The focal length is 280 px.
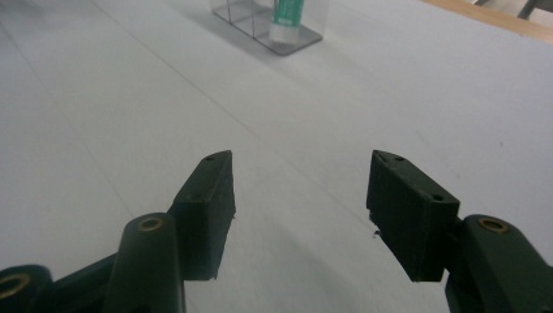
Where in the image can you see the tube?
(287,16)

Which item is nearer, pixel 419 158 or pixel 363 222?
pixel 363 222

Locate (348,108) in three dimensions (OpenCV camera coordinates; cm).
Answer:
(5.7, -3.7, 22.0)

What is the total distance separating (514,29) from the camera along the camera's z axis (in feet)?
1.094

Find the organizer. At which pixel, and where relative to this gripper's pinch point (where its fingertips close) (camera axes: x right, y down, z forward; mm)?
(252, 20), offset (-31, -137, 159)

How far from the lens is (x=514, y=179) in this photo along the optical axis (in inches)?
7.07

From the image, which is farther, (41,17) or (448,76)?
(41,17)

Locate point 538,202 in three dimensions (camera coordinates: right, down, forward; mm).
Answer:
(157, 28, 169)

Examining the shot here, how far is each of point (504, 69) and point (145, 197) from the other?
1.038 ft

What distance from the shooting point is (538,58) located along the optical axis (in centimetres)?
27.0

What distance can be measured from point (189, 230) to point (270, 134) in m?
0.136

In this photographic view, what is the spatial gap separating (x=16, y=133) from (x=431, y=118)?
11.93 inches

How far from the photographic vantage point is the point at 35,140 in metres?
0.197

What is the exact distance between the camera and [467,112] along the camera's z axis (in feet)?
0.719

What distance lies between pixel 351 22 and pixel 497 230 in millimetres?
299

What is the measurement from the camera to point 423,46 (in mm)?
281

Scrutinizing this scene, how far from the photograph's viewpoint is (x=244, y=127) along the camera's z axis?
0.207 meters

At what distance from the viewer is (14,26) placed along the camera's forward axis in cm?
29.8

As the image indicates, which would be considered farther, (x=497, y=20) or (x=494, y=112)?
(x=497, y=20)
